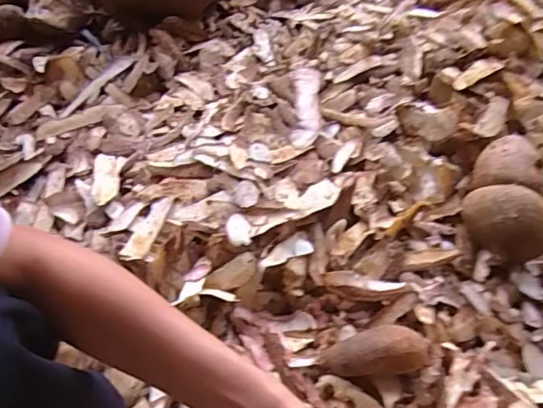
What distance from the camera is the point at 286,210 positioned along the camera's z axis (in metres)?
0.591

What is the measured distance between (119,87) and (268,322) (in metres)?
0.406

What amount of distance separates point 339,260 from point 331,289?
3.4 centimetres

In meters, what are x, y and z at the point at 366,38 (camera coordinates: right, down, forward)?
(0.129, -0.230, 0.697)

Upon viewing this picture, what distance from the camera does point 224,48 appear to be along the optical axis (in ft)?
2.434

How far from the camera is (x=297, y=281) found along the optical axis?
1.892 ft

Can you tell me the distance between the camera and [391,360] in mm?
505

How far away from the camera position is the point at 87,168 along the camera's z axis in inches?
25.89

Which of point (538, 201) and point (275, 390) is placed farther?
point (538, 201)

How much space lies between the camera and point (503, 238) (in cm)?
54.0

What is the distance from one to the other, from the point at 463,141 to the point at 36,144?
1.869 ft

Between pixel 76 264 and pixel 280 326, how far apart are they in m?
0.300

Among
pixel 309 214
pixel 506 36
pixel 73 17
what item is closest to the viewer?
pixel 309 214

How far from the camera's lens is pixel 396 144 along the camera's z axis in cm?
62.5

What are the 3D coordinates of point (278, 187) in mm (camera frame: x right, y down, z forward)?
(7, -21, 611)

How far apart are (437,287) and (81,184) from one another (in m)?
0.457

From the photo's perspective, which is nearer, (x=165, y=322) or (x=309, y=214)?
(x=165, y=322)

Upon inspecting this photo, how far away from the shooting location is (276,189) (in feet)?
2.000

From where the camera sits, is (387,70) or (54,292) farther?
(387,70)

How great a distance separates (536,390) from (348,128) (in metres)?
0.354

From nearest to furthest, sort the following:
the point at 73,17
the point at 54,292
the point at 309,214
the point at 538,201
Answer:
the point at 54,292, the point at 538,201, the point at 309,214, the point at 73,17

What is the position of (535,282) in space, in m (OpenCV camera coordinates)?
(0.284, 0.085, 0.564)

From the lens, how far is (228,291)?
0.573m
